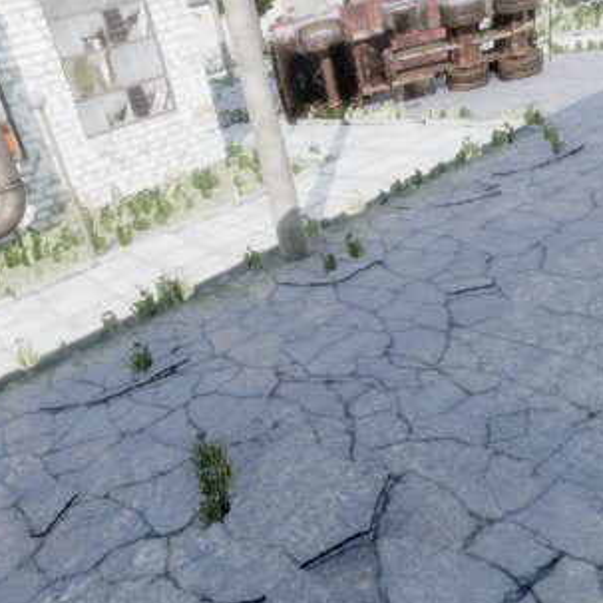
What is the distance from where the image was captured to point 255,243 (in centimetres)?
1176

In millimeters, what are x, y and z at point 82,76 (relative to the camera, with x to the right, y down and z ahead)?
(-10029, -10267, 27906)

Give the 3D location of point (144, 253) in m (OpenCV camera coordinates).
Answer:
(-3.17, -0.97, 12.48)

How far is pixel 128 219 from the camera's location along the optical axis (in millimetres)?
15226

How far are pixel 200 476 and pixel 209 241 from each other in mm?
7232

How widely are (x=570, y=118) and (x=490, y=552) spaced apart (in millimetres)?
12529

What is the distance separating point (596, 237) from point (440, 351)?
3.37m

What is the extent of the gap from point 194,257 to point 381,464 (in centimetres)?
692

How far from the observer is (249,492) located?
19.2 feet

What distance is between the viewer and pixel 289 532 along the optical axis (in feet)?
17.4

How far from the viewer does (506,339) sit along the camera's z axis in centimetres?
726

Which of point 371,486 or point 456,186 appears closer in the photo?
point 371,486

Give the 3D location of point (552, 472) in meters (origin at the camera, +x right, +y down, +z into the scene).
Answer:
(2.02, 1.38, 5.40)

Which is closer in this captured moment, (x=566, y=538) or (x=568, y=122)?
(x=566, y=538)

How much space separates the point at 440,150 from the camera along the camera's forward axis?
1472 cm

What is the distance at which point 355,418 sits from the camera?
6.54 metres

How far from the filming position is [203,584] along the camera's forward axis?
507 centimetres

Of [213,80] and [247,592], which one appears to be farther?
[213,80]

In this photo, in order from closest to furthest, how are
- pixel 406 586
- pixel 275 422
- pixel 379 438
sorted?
1. pixel 406 586
2. pixel 379 438
3. pixel 275 422

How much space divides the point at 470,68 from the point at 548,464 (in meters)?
17.6

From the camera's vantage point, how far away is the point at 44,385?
854 cm

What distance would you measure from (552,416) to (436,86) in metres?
18.4

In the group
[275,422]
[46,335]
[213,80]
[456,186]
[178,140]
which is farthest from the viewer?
[213,80]
